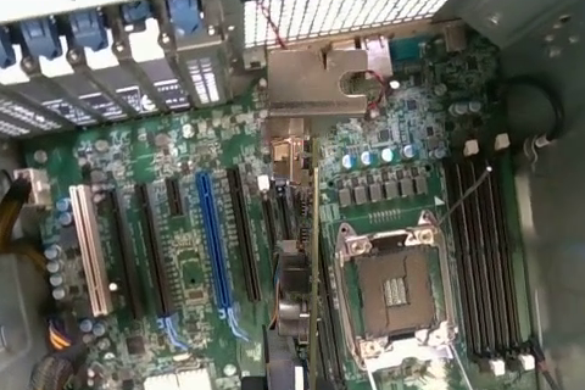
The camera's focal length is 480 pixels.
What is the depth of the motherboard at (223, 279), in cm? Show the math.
Physical size ≈ 31.9 cm
Edges: (54, 301), (520, 241)
Size in pixels = √((520 − 54)² + (301 − 241)²) = 470 px
Depth = focal length × physical size / size in pixels = 480 × 31.9 / 470 = 32.6 cm
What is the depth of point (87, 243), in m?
0.314
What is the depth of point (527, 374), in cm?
33.2
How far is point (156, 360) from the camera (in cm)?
33.0
